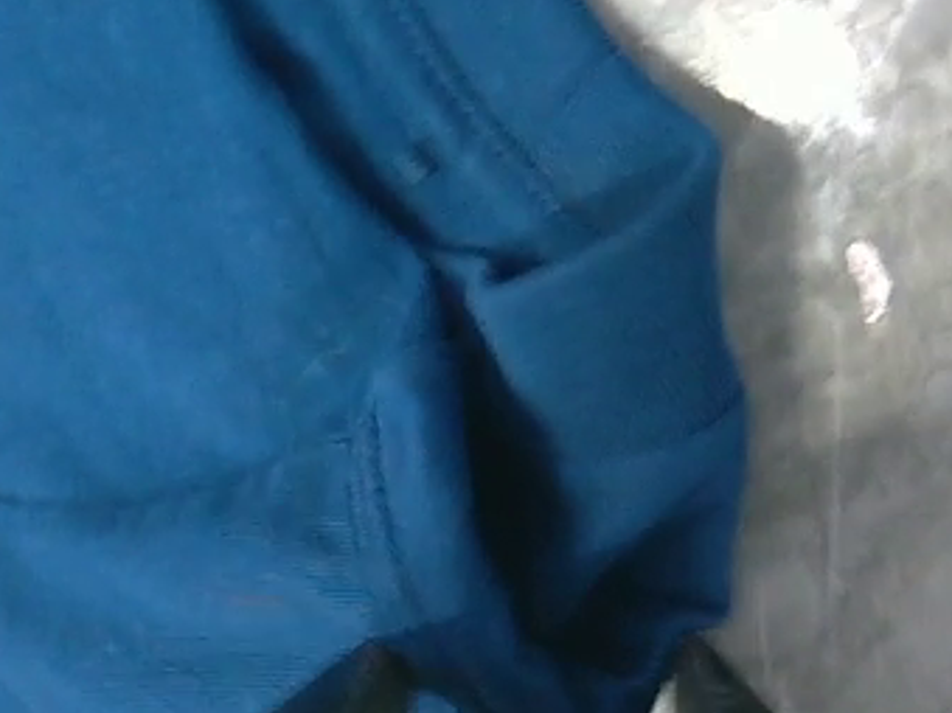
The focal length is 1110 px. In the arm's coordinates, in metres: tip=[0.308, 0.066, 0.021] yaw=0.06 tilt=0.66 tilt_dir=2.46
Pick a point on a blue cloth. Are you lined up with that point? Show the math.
Blue cloth: pixel (181, 304)
Spot straight below the gripper: (536, 658)
Error right in the picture ≈ -0.059 m
Error up in the picture ≈ 0.042 m
Picture right, in the arm's axes = (cos(yaw), sin(yaw)) = (cos(0.06), sin(0.06)) = (0.998, 0.060)
Picture up, in the arm's axes = (-sin(yaw), cos(yaw)) = (-0.060, 0.998)
Move = error right × picture right + error up × picture up = -0.059 × (0.998, 0.060) + 0.042 × (-0.060, 0.998) = (-0.061, 0.038) m
Target = tip + move = (0.308, 0.066) + (-0.061, 0.038) = (0.247, 0.104) m
Length of the move = √((-0.061)² + 0.038²) = 0.072 m
Lined up (within 0.02 m)? 0.072 ≥ 0.02, so no
